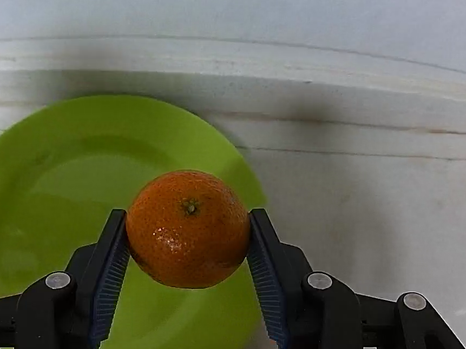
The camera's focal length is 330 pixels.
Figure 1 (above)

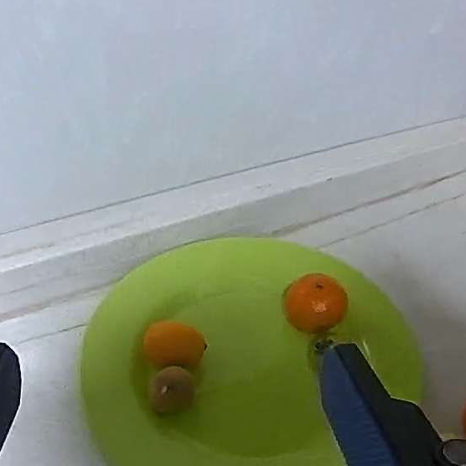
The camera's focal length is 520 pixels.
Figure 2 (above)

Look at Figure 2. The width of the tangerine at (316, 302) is 4.1 cm.
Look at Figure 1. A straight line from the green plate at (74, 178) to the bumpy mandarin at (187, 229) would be 15.1 cm long.
